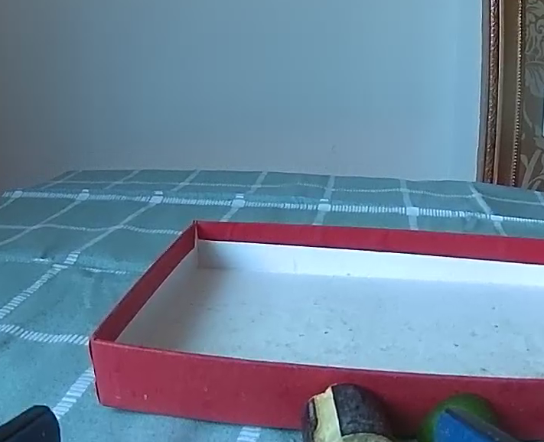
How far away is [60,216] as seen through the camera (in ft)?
1.843

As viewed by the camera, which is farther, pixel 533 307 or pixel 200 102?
pixel 200 102

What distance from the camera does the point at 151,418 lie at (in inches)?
9.35

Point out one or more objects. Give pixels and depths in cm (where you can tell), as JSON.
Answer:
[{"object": "empty red box", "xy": [412, 385], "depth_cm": 21.1}, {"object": "green fruit", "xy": [465, 410]}]

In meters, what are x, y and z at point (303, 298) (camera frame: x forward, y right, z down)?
(0.358, 0.020, 0.049)

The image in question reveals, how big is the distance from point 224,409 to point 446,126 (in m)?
0.831

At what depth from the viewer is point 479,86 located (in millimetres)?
934

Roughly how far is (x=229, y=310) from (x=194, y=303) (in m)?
0.024

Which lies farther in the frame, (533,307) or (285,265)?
(285,265)

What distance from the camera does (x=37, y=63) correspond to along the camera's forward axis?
89.6 cm

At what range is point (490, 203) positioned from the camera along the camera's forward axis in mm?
634

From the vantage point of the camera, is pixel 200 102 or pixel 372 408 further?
pixel 200 102

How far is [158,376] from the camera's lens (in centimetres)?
22.8

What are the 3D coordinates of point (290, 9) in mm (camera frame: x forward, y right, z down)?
(908, 32, -353)

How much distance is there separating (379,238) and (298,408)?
197 mm

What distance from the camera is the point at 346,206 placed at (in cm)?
59.5

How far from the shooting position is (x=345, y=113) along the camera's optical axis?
3.125 feet

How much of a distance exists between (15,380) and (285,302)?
0.556ft
